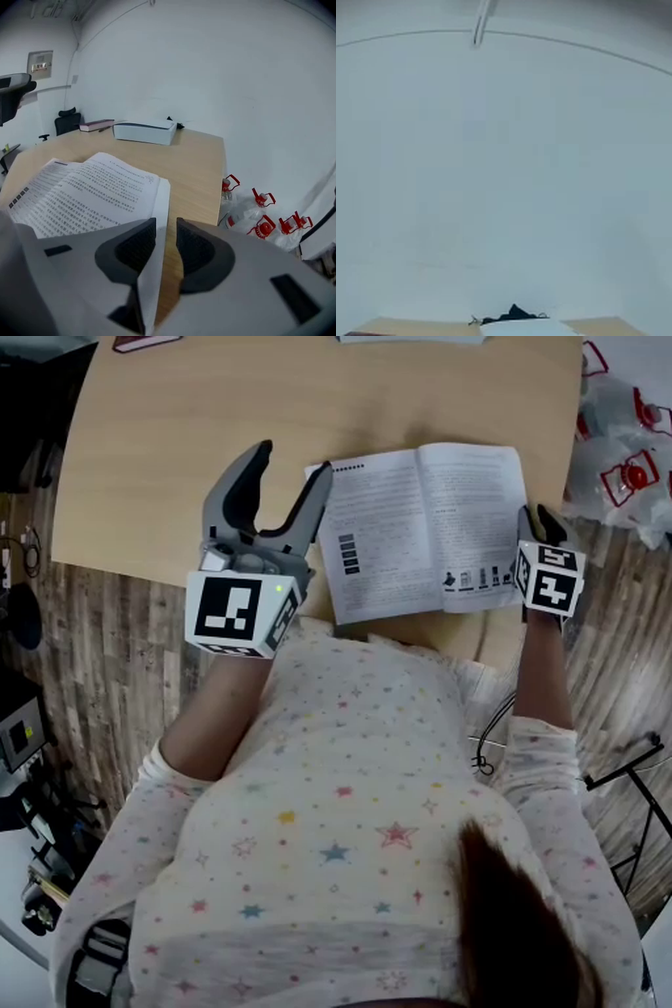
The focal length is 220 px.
Q1. Which of the surface at (x=416, y=204) and the surface at (x=582, y=49) is at the front, depth-wise?
A1. The surface at (x=416, y=204).

Q2. distance camera the surface at (x=569, y=255)
A2. Roughly 771 millimetres.

Q3. From the camera, how far is the surface at (x=490, y=231)?
A3. Roughly 825 millimetres.

Q4. how far away is the surface at (x=666, y=319) from the camera in this shot
A4. Roughly 624 millimetres.

